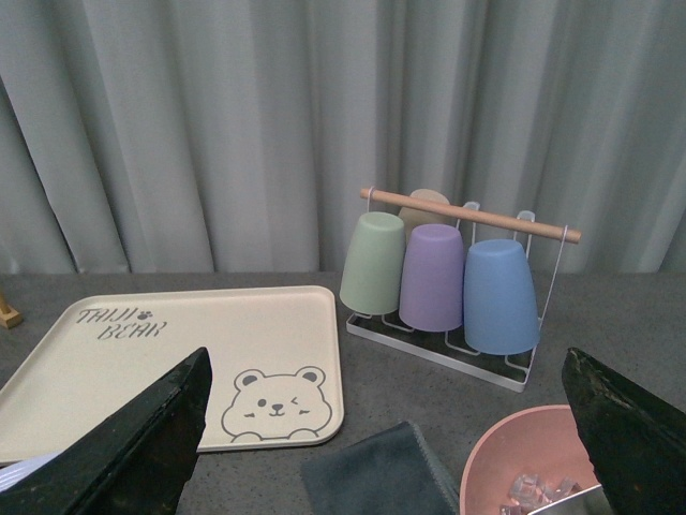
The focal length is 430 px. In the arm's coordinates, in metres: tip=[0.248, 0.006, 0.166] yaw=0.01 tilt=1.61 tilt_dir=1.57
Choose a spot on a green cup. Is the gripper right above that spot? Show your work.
Green cup: at (372, 270)
Spot straight below the gripper: below the image
Offset right in the image ≈ 0.020 m
Offset up in the image ≈ 0.344 m
Image right, in the arm's axes = (cos(yaw), sin(yaw)) = (cos(0.01), sin(0.01)) = (1.000, 0.010)
Image up, in the arm's axes = (-sin(yaw), cos(yaw)) = (-0.010, 1.000)
Move = offset right × image right + offset up × image up = 0.020 × (1.000, 0.010) + 0.344 × (-0.010, 1.000) = (0.017, 0.344) m
Target = tip + move = (0.248, 0.006) + (0.017, 0.344) = (0.265, 0.350) m
Length of the move = √(0.017² + 0.344²) = 0.344 m
Lined up (within 0.02 m)? 0.344 ≥ 0.02, so no
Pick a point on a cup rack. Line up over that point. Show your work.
Cup rack: at (446, 349)
Spot straight below the gripper: below the image
Offset right in the image ≈ 0.110 m
Offset up in the image ≈ 0.333 m
Image right, in the arm's axes = (cos(yaw), sin(yaw)) = (cos(0.01), sin(0.01)) = (1.000, 0.010)
Image up, in the arm's axes = (-sin(yaw), cos(yaw)) = (-0.010, 1.000)
Move = offset right × image right + offset up × image up = 0.110 × (1.000, 0.010) + 0.333 × (-0.010, 1.000) = (0.107, 0.334) m
Target = tip + move = (0.248, 0.006) + (0.107, 0.334) = (0.355, 0.340) m
Length of the move = √(0.107² + 0.334²) = 0.351 m
Lined up before moving (within 0.02 m)? 0.351 ≥ 0.02, so no
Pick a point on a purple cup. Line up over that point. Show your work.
Purple cup: at (434, 254)
Spot straight below the gripper: below the image
Offset right in the image ≈ 0.083 m
Offset up in the image ≈ 0.319 m
Image right, in the arm's axes = (cos(yaw), sin(yaw)) = (cos(0.01), sin(0.01)) = (1.000, 0.010)
Image up, in the arm's axes = (-sin(yaw), cos(yaw)) = (-0.010, 1.000)
Move = offset right × image right + offset up × image up = 0.083 × (1.000, 0.010) + 0.319 × (-0.010, 1.000) = (0.080, 0.320) m
Target = tip + move = (0.248, 0.006) + (0.080, 0.320) = (0.328, 0.326) m
Length of the move = √(0.080² + 0.320²) = 0.330 m
Lined up before moving (within 0.02 m)? 0.330 ≥ 0.02, so no
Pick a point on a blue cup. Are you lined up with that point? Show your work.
Blue cup: at (501, 311)
Spot straight below the gripper: below the image
Offset right in the image ≈ 0.144 m
Offset up in the image ≈ 0.273 m
Image right, in the arm's axes = (cos(yaw), sin(yaw)) = (cos(0.01), sin(0.01)) = (1.000, 0.010)
Image up, in the arm's axes = (-sin(yaw), cos(yaw)) = (-0.010, 1.000)
Move = offset right × image right + offset up × image up = 0.144 × (1.000, 0.010) + 0.273 × (-0.010, 1.000) = (0.141, 0.274) m
Target = tip + move = (0.248, 0.006) + (0.141, 0.274) = (0.389, 0.280) m
Length of the move = √(0.141² + 0.274²) = 0.308 m
Lined up (within 0.02 m)? 0.308 ≥ 0.02, so no
